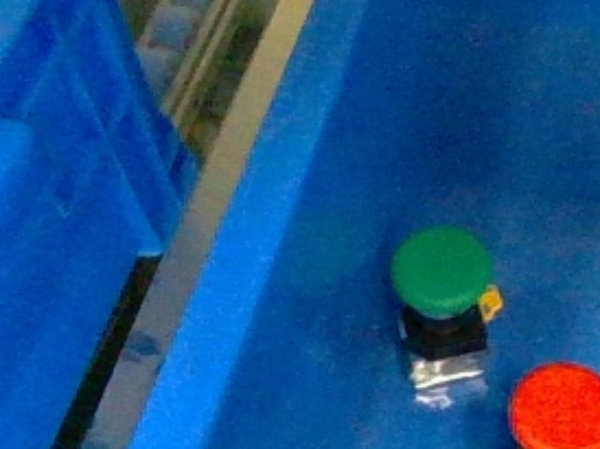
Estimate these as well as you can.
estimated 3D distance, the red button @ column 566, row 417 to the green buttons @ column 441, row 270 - 0.074 m.
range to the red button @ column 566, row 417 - 0.284 m.
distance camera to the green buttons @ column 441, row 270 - 0.326 m.
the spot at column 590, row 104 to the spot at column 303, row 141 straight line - 0.274 m.
